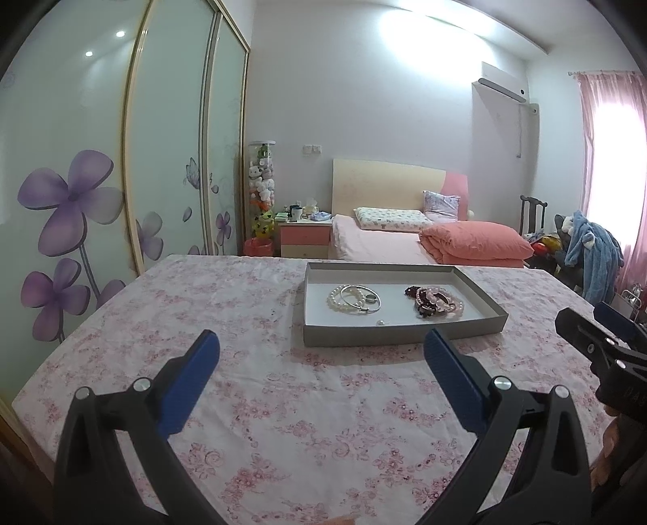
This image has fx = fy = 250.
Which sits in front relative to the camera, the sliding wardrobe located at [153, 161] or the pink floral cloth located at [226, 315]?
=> pink floral cloth
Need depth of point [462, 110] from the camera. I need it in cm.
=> 203.0
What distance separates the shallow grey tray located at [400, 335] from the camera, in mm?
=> 306
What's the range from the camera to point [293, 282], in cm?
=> 47.9
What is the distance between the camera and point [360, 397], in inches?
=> 9.2
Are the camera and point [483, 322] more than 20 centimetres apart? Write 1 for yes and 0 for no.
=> 1
